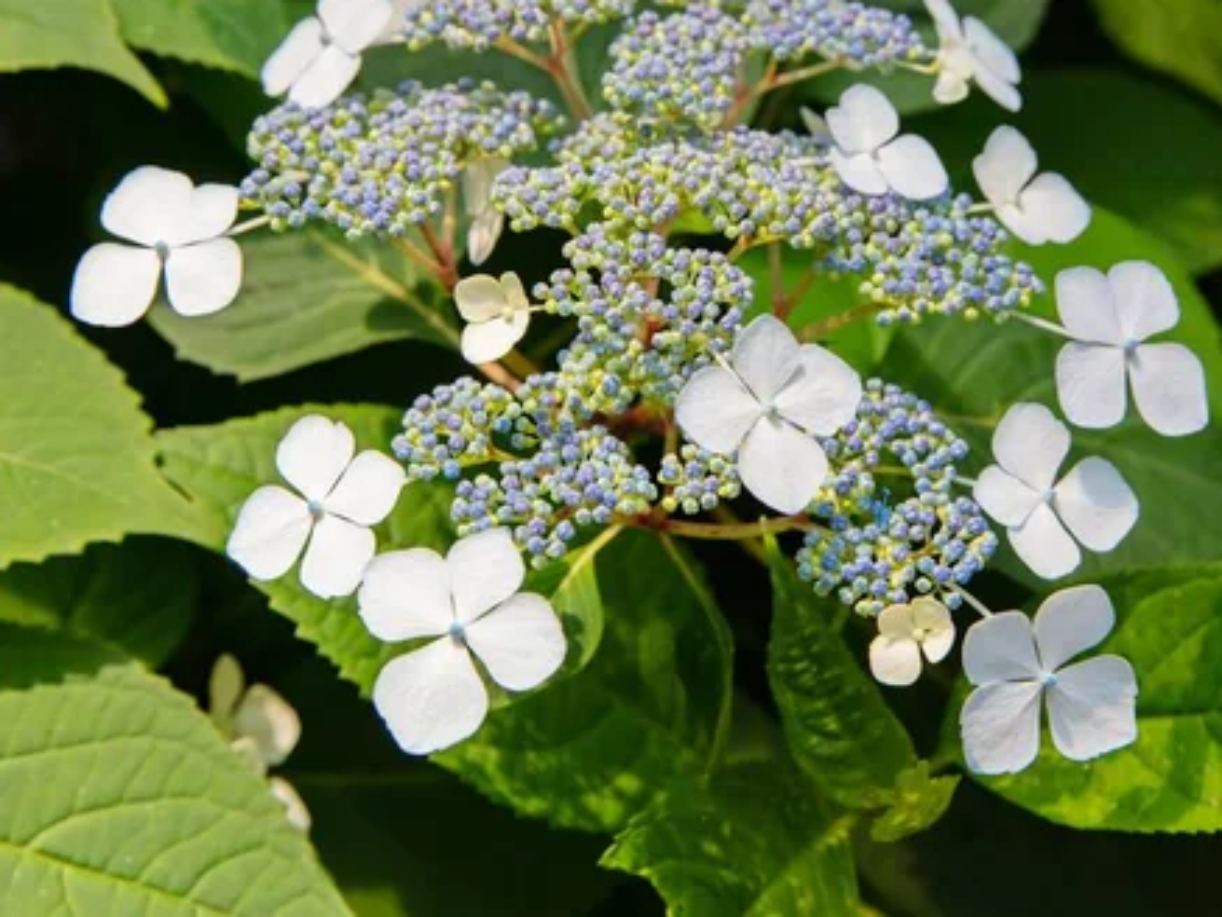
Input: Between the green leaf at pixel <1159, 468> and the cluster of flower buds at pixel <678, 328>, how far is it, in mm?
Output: around 99 mm
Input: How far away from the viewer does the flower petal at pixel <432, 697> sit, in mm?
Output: around 338 mm
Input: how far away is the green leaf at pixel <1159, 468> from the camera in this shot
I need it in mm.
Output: around 415 mm
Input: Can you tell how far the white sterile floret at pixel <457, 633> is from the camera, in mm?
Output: around 339 mm
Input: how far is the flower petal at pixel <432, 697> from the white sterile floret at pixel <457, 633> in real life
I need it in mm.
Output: around 8 mm
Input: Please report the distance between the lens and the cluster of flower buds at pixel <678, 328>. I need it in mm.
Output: around 349 mm
